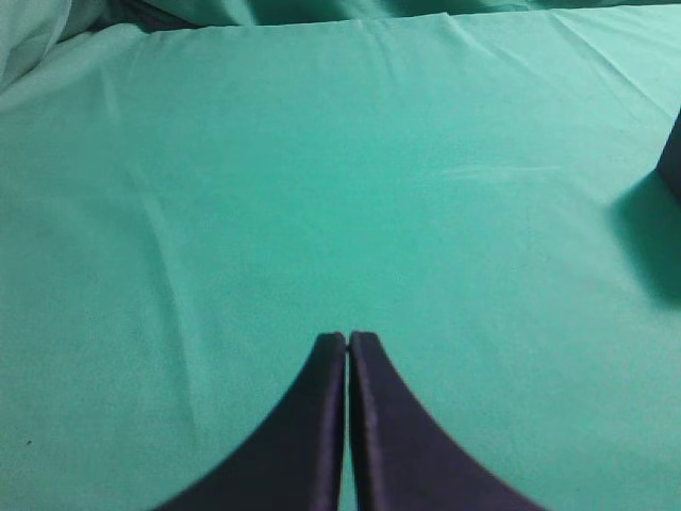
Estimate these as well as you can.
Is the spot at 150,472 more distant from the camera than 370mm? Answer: No
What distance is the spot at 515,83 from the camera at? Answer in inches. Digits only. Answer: 19.1
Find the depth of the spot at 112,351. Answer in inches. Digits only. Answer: 11.4
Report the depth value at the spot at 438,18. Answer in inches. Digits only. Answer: 23.3
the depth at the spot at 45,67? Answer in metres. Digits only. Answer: 0.517
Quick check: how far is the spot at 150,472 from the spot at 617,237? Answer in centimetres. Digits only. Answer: 29.8
